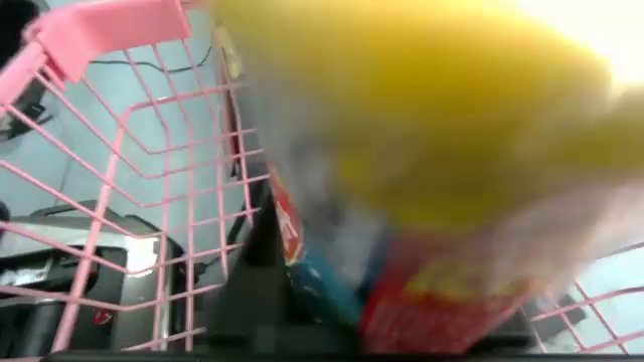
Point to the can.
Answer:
(433, 150)

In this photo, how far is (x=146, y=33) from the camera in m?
0.216

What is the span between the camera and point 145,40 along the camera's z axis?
0.219 m

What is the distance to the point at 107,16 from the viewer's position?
20.1 centimetres

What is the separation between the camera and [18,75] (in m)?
0.178

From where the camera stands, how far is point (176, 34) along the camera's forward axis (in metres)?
0.222

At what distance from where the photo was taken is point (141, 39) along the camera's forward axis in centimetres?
21.8

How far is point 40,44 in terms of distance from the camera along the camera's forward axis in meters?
0.190

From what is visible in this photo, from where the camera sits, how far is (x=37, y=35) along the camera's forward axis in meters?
0.190
